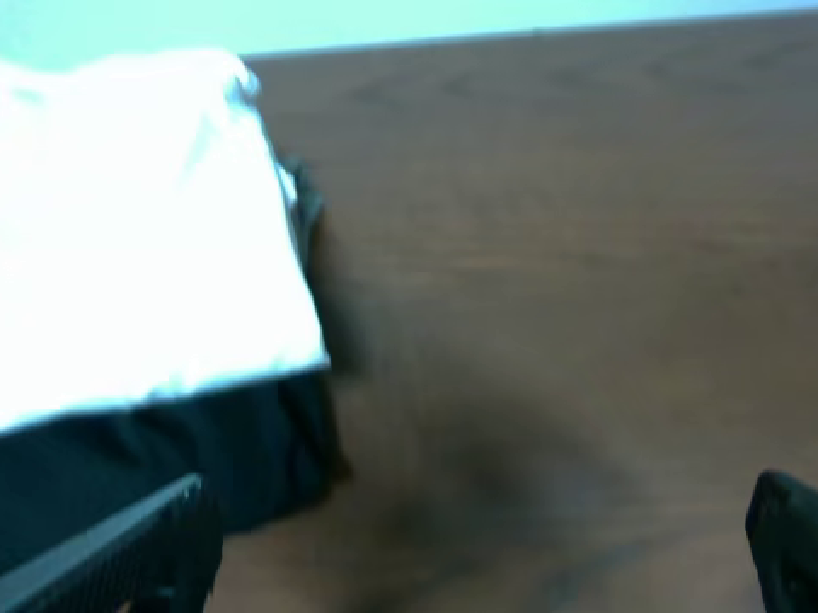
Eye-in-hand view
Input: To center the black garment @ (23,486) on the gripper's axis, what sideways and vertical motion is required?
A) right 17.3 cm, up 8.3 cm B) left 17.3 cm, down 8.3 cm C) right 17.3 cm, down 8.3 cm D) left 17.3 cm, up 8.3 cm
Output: B
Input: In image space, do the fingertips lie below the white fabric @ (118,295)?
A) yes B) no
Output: A
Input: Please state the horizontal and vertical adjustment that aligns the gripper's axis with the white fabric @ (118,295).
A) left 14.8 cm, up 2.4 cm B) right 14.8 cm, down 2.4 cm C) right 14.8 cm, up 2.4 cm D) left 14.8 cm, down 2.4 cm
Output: D
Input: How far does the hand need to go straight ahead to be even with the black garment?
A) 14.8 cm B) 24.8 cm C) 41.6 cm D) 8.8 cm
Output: D
